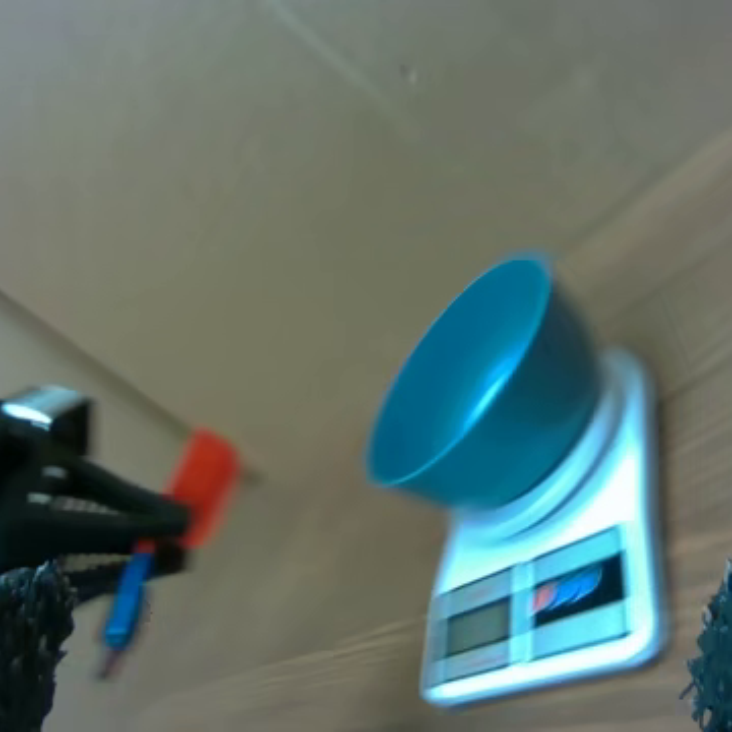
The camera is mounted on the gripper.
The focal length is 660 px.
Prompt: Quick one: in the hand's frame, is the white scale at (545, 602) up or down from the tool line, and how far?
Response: The gripper should go 179 mm down.

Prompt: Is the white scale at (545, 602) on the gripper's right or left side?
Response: The white scale? right.

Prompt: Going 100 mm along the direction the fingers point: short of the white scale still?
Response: yes

